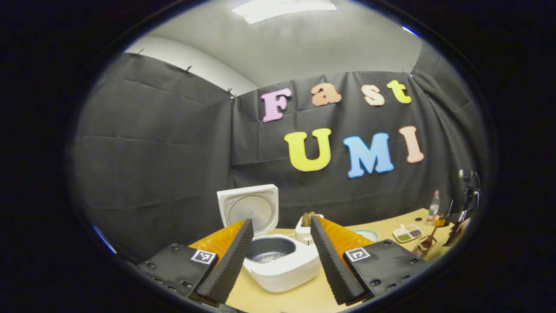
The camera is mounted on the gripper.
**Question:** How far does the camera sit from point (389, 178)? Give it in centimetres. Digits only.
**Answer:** 76.4

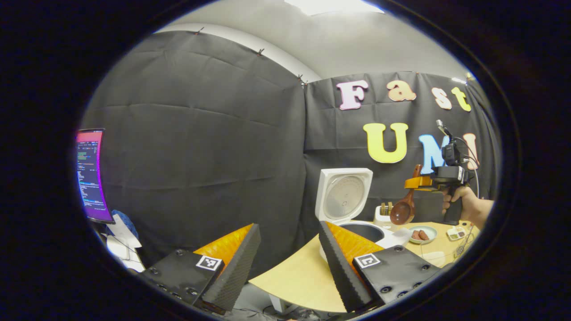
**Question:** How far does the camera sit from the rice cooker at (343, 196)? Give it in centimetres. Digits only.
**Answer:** 57.0

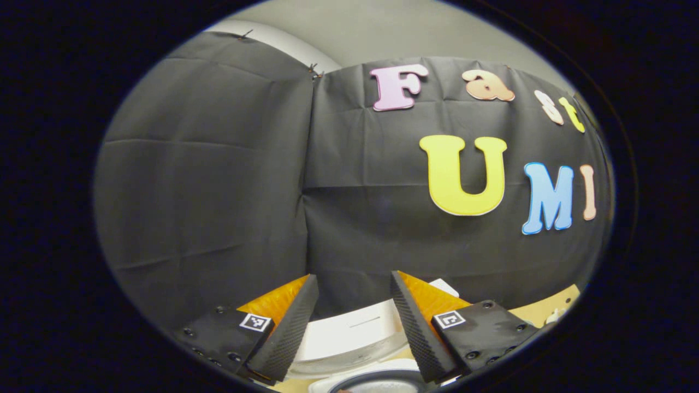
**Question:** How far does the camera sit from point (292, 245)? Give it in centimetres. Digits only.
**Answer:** 77.8

